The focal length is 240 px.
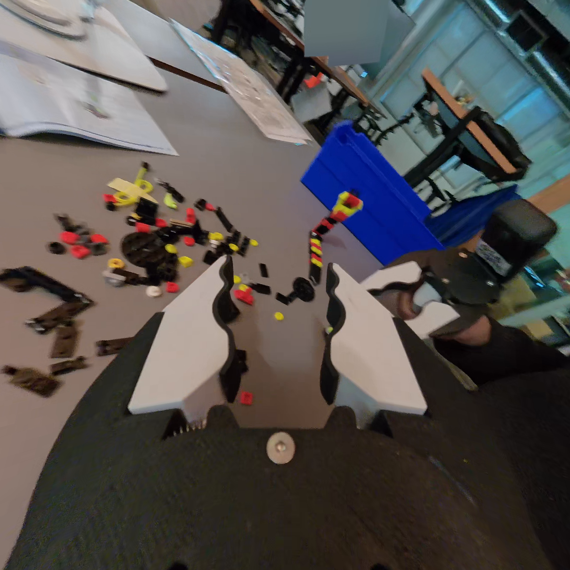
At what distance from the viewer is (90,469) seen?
0.05m

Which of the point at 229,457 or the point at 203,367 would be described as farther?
the point at 203,367

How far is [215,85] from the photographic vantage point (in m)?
0.44

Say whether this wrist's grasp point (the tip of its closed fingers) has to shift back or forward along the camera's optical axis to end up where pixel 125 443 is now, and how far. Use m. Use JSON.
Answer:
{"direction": "back", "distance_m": 0.098}

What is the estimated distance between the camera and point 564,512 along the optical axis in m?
0.15

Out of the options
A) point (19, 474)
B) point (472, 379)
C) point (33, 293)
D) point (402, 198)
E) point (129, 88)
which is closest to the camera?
point (19, 474)

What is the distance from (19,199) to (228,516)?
0.22 meters

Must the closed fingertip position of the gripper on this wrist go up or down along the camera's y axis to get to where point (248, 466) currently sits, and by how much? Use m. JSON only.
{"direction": "down", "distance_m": 0.050}

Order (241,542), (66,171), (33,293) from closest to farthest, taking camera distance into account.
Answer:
(241,542), (33,293), (66,171)

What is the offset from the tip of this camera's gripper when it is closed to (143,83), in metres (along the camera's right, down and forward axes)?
(-0.173, -0.232, 0.139)

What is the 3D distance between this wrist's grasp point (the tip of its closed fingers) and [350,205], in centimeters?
20.5

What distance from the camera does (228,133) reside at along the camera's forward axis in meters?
0.37

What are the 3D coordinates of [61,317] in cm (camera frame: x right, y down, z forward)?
(-12.4, 1.8, 13.2)

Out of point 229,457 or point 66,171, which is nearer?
point 229,457

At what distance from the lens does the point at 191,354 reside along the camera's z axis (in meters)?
0.08

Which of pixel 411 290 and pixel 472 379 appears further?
pixel 472 379

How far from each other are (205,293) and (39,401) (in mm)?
99

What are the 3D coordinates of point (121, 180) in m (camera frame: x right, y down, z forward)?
(-0.140, -0.089, 0.205)

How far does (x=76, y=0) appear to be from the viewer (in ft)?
0.95

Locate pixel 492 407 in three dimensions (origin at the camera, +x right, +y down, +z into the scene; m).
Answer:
(0.189, 0.111, 0.218)

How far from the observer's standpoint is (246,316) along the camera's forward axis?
0.21 m

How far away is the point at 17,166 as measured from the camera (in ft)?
0.53

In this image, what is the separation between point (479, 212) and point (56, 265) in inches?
81.71

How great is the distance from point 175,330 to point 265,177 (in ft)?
1.12

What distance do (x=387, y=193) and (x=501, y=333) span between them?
0.838 ft

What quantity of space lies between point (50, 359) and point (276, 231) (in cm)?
24.4

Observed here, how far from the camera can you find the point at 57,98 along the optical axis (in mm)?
200
